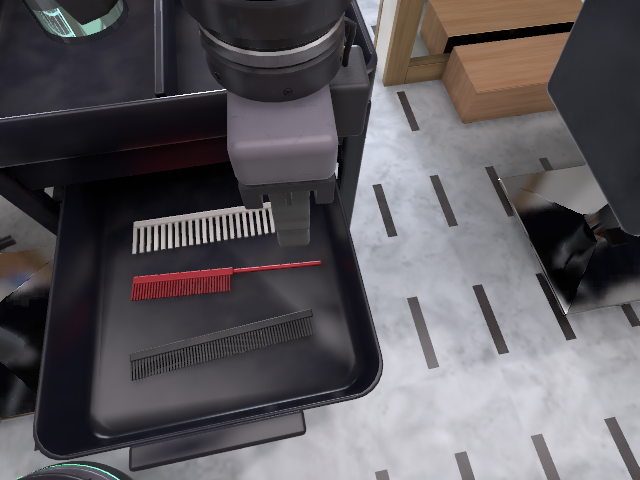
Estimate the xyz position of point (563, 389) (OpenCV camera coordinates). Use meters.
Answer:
(0.669, 0.411, 1.041)

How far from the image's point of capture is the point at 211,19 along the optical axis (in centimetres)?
13.3

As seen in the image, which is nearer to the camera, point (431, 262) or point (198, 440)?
point (198, 440)

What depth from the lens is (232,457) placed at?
3.154 feet

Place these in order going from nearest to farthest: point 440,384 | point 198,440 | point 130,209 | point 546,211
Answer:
1. point 198,440
2. point 130,209
3. point 440,384
4. point 546,211

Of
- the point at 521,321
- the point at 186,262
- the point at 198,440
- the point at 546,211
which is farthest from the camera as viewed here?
the point at 546,211

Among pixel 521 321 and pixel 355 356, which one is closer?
pixel 355 356

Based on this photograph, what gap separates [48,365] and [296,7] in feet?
1.168

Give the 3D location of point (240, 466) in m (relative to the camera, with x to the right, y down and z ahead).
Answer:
(-0.200, 0.570, 0.953)

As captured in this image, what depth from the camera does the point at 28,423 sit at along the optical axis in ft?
3.251

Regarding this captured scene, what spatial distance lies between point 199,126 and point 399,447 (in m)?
0.960

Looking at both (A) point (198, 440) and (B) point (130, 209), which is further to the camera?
(B) point (130, 209)

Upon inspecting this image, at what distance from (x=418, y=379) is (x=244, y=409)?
798mm

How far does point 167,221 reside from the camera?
1.479 feet

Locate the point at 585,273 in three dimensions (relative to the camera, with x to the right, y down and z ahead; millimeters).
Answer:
(812, 102, 1159)

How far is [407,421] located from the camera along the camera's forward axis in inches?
39.44

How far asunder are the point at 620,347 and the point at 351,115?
4.230 ft

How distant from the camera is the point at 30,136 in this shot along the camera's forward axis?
294mm

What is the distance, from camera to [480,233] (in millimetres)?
1252

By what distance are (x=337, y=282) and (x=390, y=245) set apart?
2.732ft

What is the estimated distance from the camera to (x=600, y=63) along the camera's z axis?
0.781 m

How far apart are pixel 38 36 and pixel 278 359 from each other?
410 millimetres

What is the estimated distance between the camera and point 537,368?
41.91 inches
